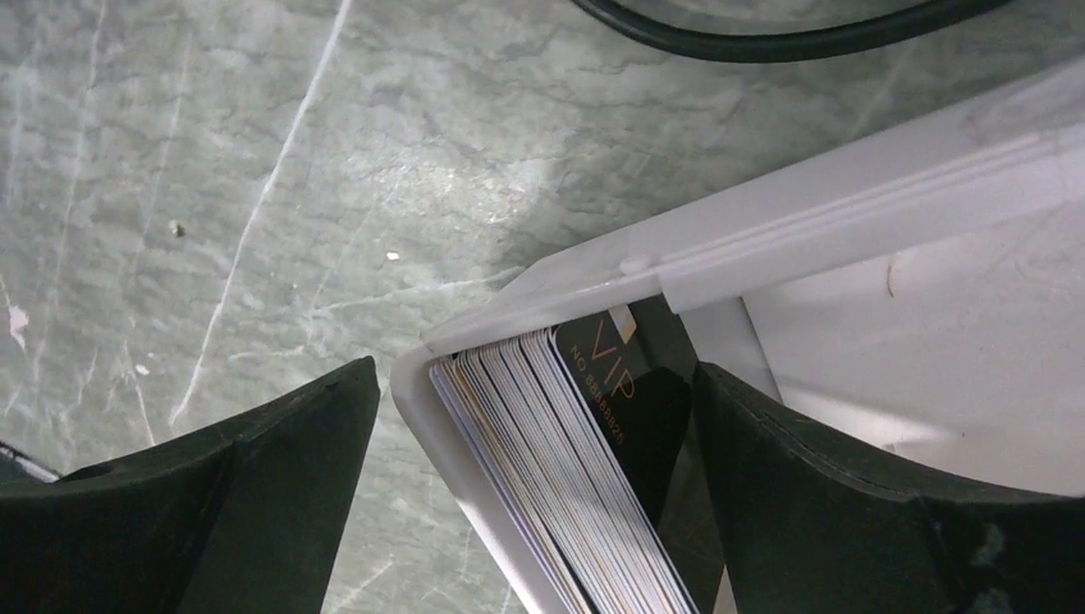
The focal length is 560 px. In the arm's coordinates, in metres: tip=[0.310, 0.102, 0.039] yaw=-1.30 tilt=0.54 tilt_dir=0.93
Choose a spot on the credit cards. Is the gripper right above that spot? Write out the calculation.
Credit cards: pixel (563, 499)
Where the gripper would land: (531, 374)
Gap right in the picture ≈ 0.020 m
Gap up in the picture ≈ -0.011 m
Picture right, in the arm's axes = (cos(yaw), sin(yaw)) = (cos(-1.30), sin(-1.30)) = (0.267, -0.964)
Picture up, in the arm's axes = (-sin(yaw), cos(yaw)) = (0.964, 0.267)
Move = gap right × picture right + gap up × picture up = 0.020 × (0.267, -0.964) + (-0.011) × (0.964, 0.267) = (-0.005, -0.022) m
New position = tip + move = (0.310, 0.102) + (-0.005, -0.022) = (0.305, 0.080) m
Distance to move = √((-0.005)² + (-0.022)²) = 0.023 m
Lined up (within 0.02 m)? 0.023 ≥ 0.02, so no
